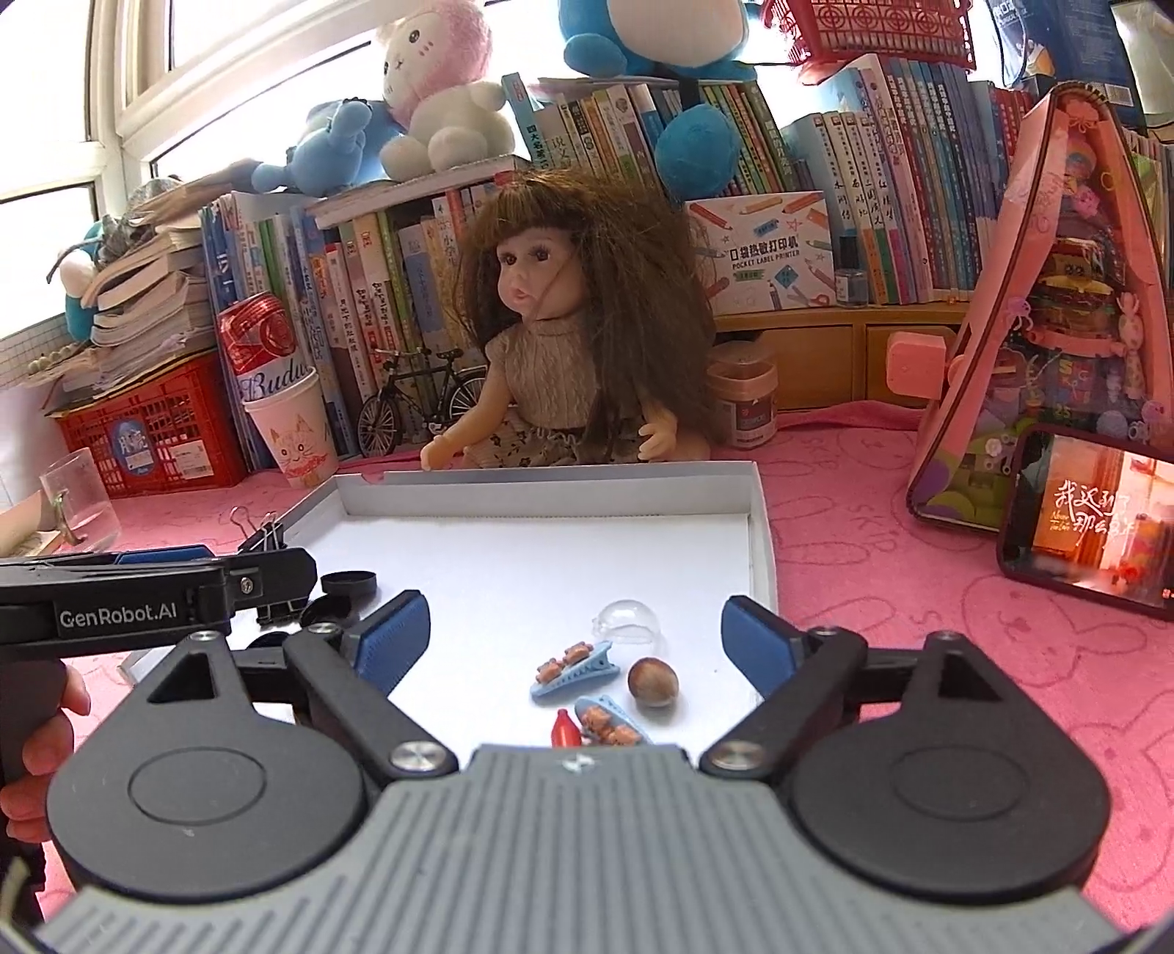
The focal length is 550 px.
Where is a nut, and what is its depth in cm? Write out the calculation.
Location: (653, 681)
Edges: (627, 684), (679, 684)
Size in the image = 679 - 627 = 52 px
Physical size ≈ 2.0 cm
Depth = focal length · physical size / size in the image = 550 · 2.0 / 52 = 21.2 cm
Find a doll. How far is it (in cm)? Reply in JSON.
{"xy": [558, 329], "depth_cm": 36.7}
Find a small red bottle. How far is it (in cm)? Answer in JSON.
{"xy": [563, 728], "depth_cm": 19.0}
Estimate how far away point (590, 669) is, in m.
0.22
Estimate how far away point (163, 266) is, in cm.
41.5
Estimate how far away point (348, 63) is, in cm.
53.3
